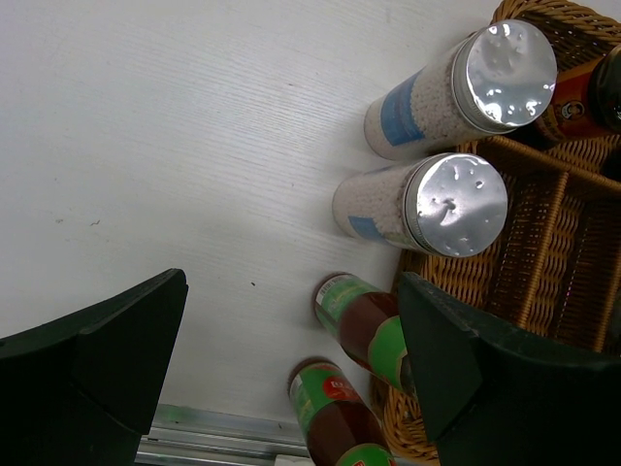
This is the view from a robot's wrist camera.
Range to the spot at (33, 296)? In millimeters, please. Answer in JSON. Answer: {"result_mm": 297}
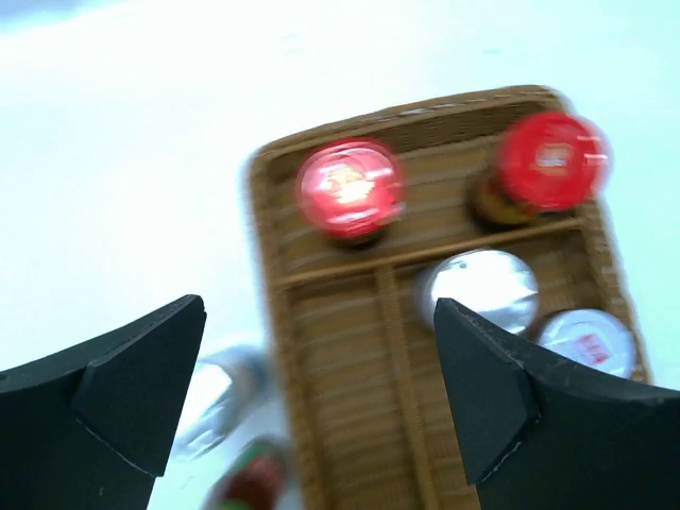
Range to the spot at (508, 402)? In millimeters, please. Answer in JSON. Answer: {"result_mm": 86}
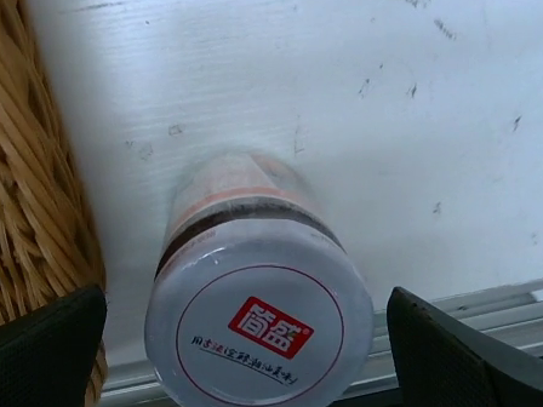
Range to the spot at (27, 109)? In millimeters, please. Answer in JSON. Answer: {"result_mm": 137}
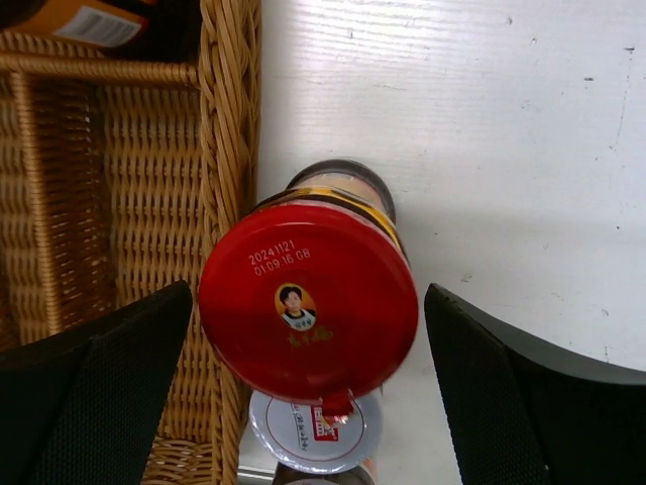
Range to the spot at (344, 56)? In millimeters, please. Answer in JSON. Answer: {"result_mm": 214}
